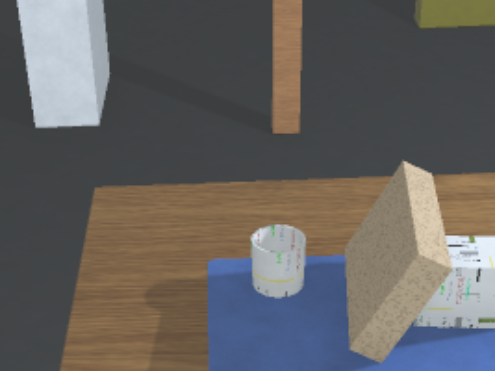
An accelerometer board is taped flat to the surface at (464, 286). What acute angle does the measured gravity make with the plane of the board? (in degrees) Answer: 0 degrees
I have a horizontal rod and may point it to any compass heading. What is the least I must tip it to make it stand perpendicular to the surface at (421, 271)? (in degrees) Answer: 1 degree
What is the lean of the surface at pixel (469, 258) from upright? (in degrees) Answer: 89 degrees
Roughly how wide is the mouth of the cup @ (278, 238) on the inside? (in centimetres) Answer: 4.9cm
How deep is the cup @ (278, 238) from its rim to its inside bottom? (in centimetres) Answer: 5.1cm
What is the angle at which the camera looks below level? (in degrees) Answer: 28 degrees
